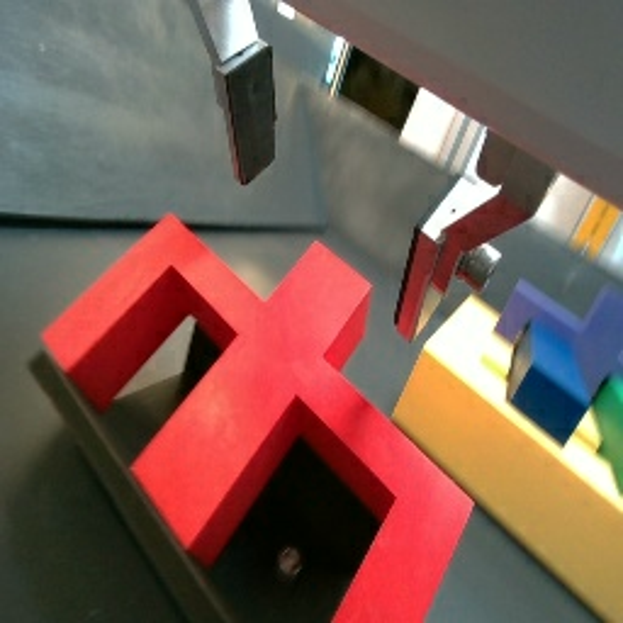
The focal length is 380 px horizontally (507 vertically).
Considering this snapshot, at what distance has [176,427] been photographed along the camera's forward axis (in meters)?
0.13

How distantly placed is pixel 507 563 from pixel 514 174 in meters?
0.22

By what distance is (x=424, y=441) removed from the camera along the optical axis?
0.27 m

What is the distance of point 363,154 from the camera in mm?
598

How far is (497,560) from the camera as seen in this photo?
0.23 m

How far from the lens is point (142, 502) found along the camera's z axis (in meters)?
0.11

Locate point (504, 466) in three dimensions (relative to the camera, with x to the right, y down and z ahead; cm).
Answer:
(13.1, 7.6, 24.7)

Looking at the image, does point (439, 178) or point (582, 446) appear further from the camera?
point (439, 178)

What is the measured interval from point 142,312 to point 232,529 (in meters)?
0.08

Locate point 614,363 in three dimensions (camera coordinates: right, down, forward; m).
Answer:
(0.274, 0.035, 0.333)

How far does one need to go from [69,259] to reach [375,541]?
0.793 feet

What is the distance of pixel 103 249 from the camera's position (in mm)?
282

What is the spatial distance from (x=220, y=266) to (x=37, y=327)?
0.11m

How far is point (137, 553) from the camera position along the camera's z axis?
5.53 inches

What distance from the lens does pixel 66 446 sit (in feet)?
0.52

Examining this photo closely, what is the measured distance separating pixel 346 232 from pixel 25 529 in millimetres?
544

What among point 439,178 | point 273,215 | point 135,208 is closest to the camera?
point 135,208

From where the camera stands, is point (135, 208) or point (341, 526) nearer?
point (341, 526)

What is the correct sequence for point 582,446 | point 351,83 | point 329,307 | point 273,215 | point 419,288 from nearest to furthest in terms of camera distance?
point 419,288 → point 329,307 → point 582,446 → point 273,215 → point 351,83

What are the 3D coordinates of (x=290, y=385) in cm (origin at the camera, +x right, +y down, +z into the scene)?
(-0.5, 2.0, 13.9)

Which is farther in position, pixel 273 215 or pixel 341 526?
pixel 273 215

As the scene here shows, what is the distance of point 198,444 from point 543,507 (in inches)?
8.81

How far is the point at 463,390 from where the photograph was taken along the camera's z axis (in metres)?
0.26
